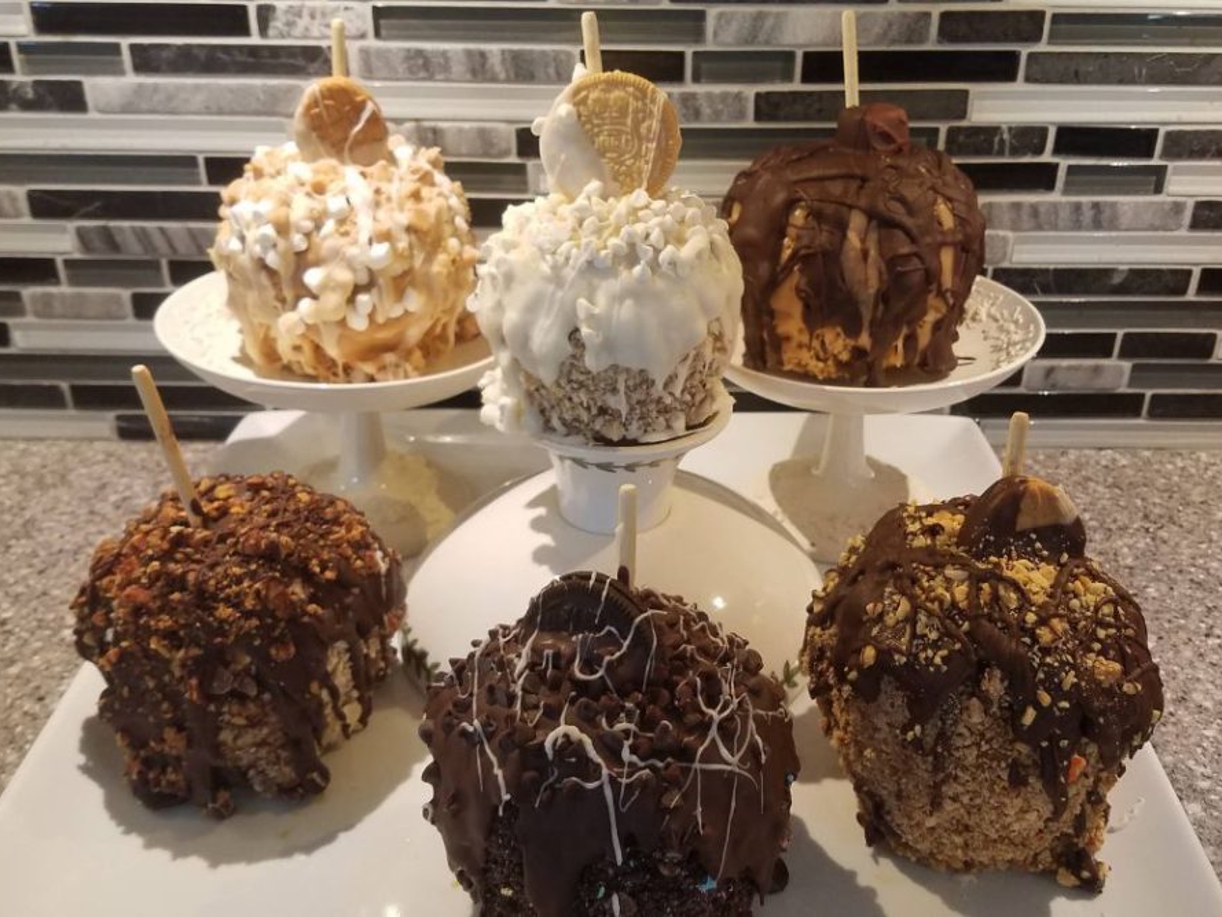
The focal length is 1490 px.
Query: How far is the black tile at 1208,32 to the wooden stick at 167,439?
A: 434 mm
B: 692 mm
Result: A
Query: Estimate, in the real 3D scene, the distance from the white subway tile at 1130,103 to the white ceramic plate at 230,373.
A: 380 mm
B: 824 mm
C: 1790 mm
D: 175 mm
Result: A
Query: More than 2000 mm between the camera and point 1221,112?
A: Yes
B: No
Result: B
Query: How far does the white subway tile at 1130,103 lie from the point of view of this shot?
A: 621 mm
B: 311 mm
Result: A
